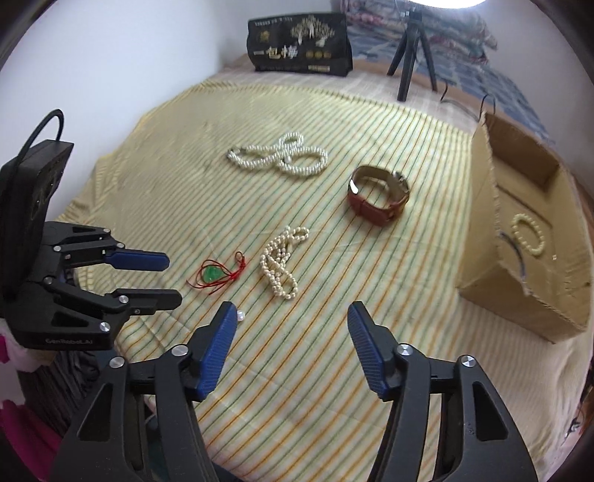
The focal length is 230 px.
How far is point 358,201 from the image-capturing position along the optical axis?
0.625ft

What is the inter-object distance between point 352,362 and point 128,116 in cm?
59.7

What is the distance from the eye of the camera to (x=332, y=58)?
1.124ft

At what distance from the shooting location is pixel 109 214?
0.856ft

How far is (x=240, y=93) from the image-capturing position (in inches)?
14.21

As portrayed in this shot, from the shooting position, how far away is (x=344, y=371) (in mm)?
144

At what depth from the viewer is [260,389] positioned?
5.68 inches

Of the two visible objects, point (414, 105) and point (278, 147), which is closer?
point (278, 147)

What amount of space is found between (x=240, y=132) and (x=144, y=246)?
0.20 metres

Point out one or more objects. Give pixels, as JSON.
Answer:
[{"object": "white wall", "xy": [130, 55]}, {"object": "small black tripod", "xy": [410, 48]}, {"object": "long open cardboard box", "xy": [519, 237]}]

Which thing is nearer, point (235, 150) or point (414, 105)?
point (235, 150)

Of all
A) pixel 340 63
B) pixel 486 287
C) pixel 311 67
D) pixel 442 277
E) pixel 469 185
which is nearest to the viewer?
pixel 486 287

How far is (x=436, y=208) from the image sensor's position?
194 millimetres

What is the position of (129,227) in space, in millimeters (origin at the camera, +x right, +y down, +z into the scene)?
(-212, -25, 240)

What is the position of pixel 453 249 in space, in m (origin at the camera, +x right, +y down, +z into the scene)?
(0.148, 0.002, 0.172)

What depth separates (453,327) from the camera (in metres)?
0.14

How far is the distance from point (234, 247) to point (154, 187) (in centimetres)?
17.2

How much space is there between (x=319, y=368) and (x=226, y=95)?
471mm
